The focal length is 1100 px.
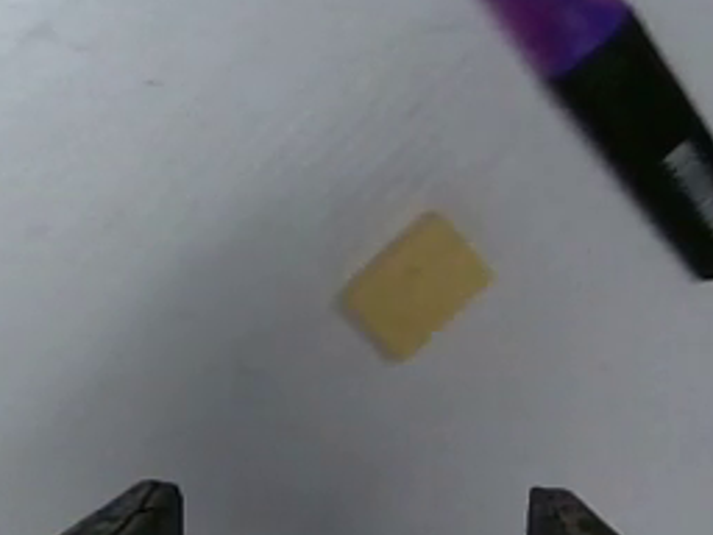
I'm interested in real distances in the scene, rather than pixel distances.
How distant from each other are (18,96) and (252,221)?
0.060 meters

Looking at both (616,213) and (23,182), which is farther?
(616,213)

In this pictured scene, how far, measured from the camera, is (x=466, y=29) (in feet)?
0.910

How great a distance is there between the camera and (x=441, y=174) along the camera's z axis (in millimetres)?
281

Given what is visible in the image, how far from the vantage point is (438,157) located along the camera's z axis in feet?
0.921

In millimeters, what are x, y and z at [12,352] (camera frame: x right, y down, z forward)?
(-82, 21, 263)

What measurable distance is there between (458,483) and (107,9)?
5.88 inches

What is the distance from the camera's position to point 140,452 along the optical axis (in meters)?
0.274

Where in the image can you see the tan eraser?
(416, 285)

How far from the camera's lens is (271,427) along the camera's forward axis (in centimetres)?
28.1

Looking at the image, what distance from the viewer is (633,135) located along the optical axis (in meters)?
0.278

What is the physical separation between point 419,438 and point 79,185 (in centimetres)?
10.8

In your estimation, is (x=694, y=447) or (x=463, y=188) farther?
(x=694, y=447)

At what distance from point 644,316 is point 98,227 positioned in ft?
0.483

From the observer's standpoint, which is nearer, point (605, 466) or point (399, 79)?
point (399, 79)

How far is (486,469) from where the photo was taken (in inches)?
11.69

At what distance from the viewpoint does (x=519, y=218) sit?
0.288m

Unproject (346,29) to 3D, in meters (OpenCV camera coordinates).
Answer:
(-0.002, -0.057, 0.271)

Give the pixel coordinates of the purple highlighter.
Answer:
[619, 126]
